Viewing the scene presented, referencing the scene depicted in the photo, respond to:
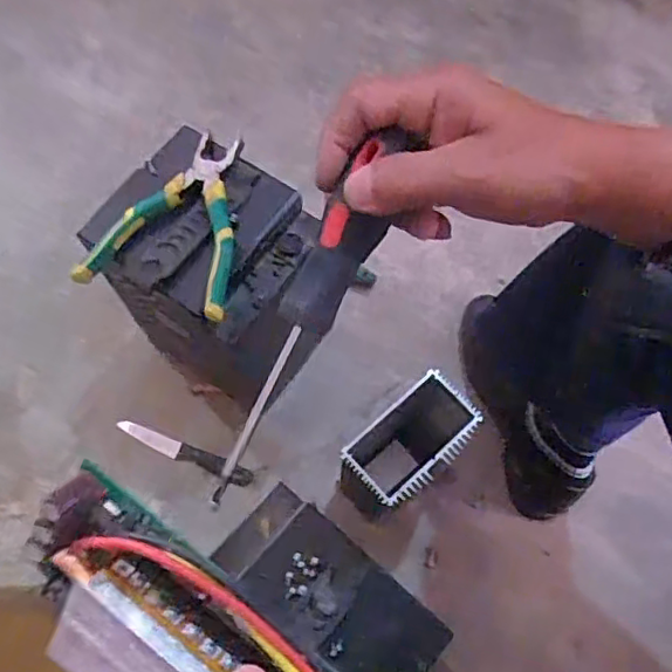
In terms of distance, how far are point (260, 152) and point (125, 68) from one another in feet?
0.753

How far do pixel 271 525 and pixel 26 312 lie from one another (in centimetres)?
51.4

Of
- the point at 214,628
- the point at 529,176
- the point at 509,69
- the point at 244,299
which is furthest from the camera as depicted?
the point at 509,69

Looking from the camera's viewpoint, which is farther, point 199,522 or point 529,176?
point 199,522

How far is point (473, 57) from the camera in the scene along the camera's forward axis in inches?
43.34

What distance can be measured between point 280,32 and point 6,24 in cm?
41.4

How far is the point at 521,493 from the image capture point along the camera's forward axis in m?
0.770

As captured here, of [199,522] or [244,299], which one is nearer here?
[244,299]

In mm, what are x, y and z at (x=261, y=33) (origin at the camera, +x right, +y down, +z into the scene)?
(-117, -474, 1081)

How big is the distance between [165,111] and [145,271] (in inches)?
18.82

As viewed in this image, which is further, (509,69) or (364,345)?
(509,69)

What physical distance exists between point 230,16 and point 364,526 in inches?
31.26

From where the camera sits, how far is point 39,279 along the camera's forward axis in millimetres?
906

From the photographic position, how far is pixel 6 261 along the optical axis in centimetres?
91.6

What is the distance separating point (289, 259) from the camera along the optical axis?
2.102ft

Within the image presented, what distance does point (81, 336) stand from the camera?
0.869 meters

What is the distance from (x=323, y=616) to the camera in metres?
0.501

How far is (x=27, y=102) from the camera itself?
1003mm

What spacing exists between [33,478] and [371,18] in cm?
79.1

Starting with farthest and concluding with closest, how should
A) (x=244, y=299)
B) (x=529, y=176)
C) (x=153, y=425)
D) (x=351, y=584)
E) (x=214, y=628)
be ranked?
(x=153, y=425)
(x=244, y=299)
(x=351, y=584)
(x=214, y=628)
(x=529, y=176)

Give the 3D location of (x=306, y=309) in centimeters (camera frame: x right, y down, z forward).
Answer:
(-1.4, -1.3, 33.3)

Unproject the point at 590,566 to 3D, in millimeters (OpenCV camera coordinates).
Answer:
(288, 260, 780)

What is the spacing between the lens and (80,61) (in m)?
1.016
